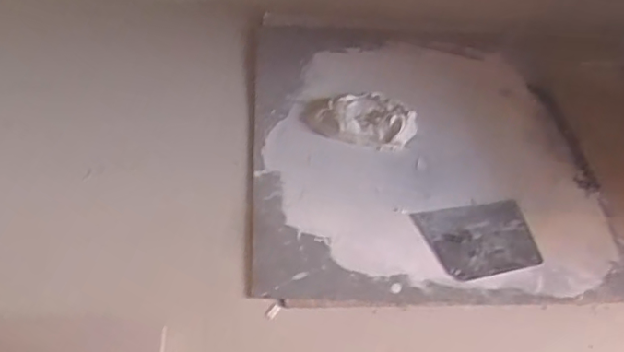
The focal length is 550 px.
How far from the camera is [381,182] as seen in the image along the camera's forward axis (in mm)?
726

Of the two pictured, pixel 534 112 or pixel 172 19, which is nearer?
pixel 534 112

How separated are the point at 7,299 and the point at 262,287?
26.9 cm

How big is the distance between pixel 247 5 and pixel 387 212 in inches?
17.40

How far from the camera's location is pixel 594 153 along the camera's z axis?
0.809 m

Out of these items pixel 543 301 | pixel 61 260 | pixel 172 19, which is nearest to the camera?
pixel 61 260

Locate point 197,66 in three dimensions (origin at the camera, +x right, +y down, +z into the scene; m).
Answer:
(-0.207, -0.198, 0.979)

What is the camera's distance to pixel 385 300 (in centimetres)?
62.8

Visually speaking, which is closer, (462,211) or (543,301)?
(543,301)

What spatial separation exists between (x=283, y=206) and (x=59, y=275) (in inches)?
10.52

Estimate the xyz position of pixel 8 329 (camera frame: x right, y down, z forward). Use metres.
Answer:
(-0.316, 0.160, 0.559)

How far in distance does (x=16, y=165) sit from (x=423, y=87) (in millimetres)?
585

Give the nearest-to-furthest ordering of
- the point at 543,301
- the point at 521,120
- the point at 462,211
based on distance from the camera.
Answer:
the point at 543,301 → the point at 462,211 → the point at 521,120

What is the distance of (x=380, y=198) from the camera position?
710mm

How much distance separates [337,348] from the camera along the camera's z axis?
0.586m

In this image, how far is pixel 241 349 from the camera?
0.570 meters

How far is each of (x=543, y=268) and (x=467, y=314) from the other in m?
0.118

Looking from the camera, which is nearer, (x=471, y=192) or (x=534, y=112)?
(x=471, y=192)

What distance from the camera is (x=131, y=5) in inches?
38.85

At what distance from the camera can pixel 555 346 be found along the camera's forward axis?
2.025 feet

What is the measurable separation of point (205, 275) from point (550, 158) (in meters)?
0.508

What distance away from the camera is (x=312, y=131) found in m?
0.772

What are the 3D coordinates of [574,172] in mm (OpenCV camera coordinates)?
(358, -5, 779)
